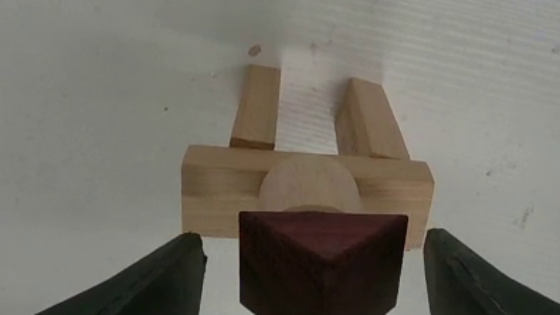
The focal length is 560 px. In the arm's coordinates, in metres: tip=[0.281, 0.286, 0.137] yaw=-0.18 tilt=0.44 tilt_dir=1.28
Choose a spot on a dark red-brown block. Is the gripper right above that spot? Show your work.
Dark red-brown block: at (319, 273)
Where the gripper would land: (313, 242)
Gap right in the image ~ 0.000 m
Gap up in the image ~ 0.009 m (measured in the arm's xy plane; from this camera angle, the point appears below the landing spot)
Image right, in the arm's axes = (cos(yaw), sin(yaw)) = (cos(-0.18), sin(-0.18)) = (0.984, -0.179)
Image up, in the arm's axes = (-sin(yaw), cos(yaw)) = (0.179, 0.984)
Move = gap right * image right + gap up * image up = 0.000 * (0.984, -0.179) + 0.009 * (0.179, 0.984) = (0.002, 0.009) m
Goal = tip + move = (0.281, 0.286) + (0.002, 0.009) = (0.283, 0.295) m
Distance to move = sqrt(0.002**2 + 0.009**2) = 0.009 m
Lined up (within 0.02 m)? 0.009 < 0.02, so yes
